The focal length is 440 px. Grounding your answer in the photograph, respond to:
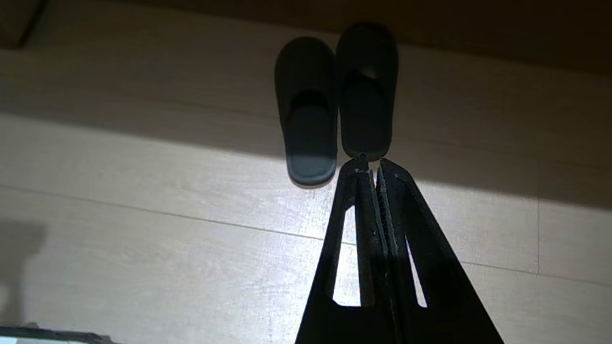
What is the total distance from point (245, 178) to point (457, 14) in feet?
1.656

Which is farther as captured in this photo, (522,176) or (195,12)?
(195,12)

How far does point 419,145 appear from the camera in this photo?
2.380 feet

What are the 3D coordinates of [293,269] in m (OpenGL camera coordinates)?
(-0.018, -0.147, -0.659)

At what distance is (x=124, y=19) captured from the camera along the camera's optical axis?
0.844 m

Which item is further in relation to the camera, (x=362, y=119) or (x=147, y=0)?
(x=147, y=0)

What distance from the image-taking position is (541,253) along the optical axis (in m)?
0.648

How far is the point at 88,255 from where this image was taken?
68.0 cm

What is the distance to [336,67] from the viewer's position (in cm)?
75.9

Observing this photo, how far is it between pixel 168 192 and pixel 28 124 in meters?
0.274

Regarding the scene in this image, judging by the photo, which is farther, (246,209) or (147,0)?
(147,0)

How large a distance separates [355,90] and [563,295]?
1.491ft

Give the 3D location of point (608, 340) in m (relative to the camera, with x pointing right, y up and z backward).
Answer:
(0.444, -0.247, -0.597)

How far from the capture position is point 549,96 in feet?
2.460

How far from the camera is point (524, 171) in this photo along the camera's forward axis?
699 mm

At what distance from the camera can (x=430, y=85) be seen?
0.767m

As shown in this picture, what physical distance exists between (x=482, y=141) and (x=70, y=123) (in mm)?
694

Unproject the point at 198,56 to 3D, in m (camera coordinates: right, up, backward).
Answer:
(-0.190, 0.206, -0.808)

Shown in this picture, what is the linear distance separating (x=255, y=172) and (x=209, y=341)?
0.866 ft

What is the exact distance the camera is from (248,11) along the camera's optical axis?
2.762 ft

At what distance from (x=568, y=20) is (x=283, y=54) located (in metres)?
0.549
